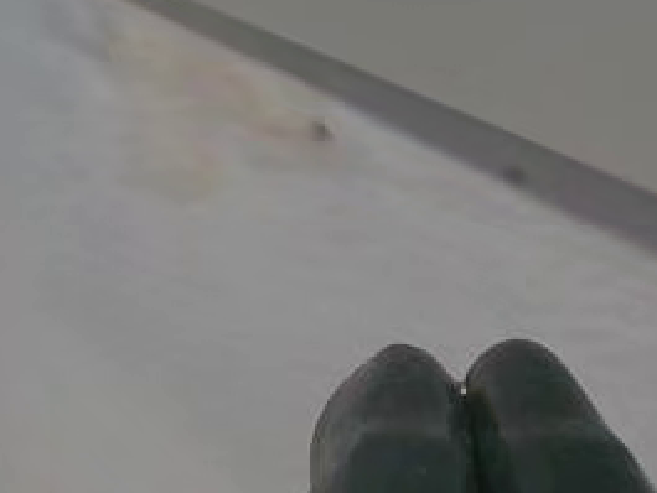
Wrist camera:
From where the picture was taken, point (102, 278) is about 28.2 cm away.
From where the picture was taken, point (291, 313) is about 23.6 cm away.
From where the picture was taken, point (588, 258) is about 18.1 cm away.
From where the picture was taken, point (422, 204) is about 20.4 cm away.
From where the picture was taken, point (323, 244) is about 22.5 cm away.
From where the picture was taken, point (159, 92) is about 24.9 cm away.
